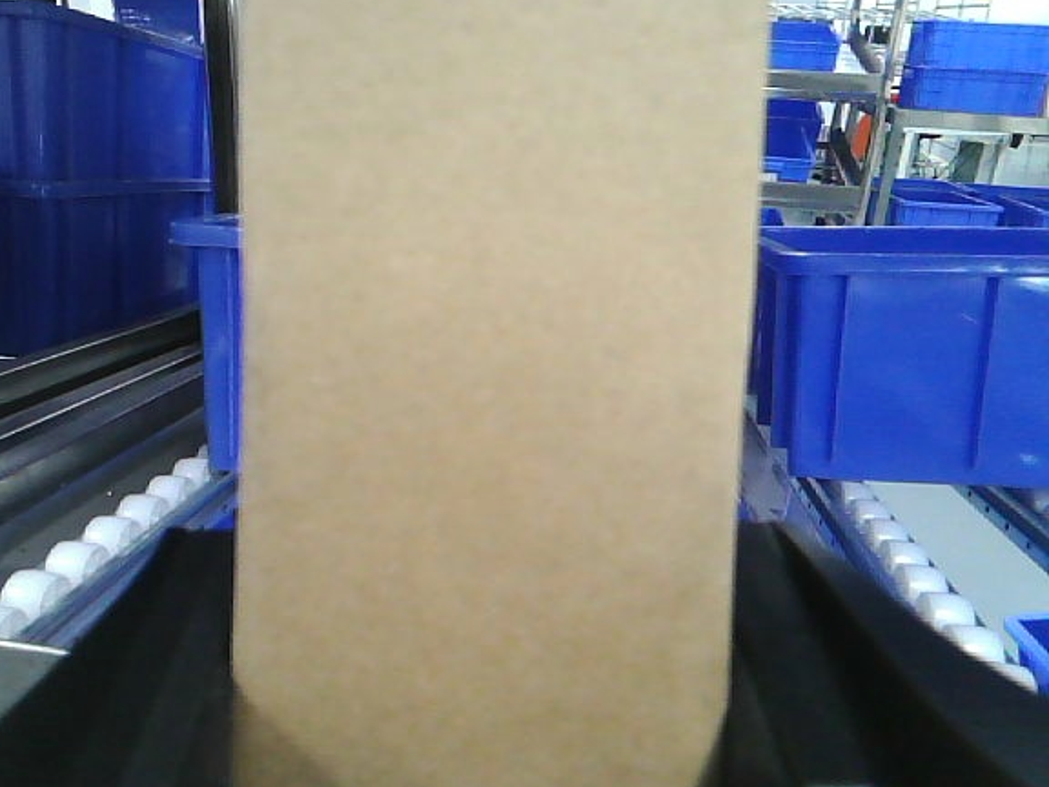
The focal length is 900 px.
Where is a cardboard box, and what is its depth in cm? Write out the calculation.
Position in the image: (487, 296)
Edge pixels: (244, 366), (745, 369)
Size in pixels = sqrt((745 - 244)^2 + (369 - 366)^2) = 501 px
Physical size ≈ 4.6 cm
Depth = focal length * physical size / size in pixels = 900 * 4.6 / 501 = 8.3 cm
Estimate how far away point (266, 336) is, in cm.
8.3
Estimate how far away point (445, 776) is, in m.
0.087
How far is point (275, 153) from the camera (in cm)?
7.8
